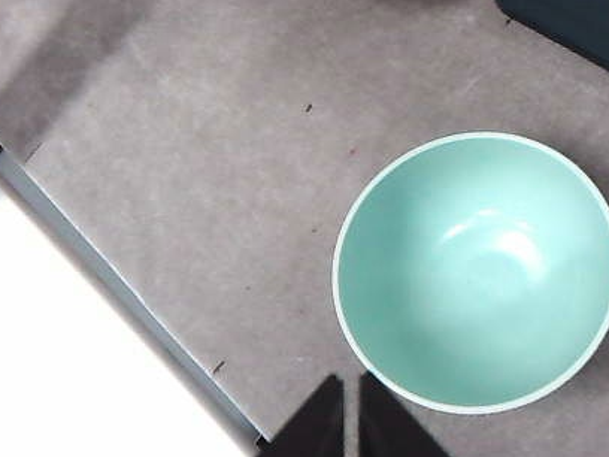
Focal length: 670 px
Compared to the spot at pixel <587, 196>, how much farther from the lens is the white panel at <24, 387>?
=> approximately 6.3 inches
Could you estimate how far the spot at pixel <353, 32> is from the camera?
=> approximately 15.9 inches
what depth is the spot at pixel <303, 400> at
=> approximately 13.7 inches
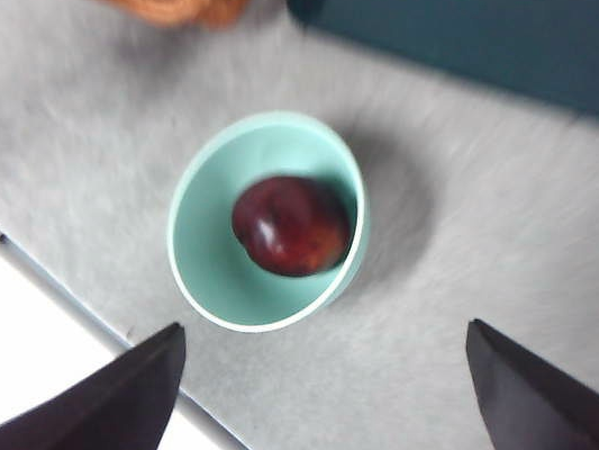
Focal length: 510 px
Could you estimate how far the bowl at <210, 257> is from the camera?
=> approximately 11.6 inches
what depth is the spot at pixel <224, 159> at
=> approximately 11.6 inches
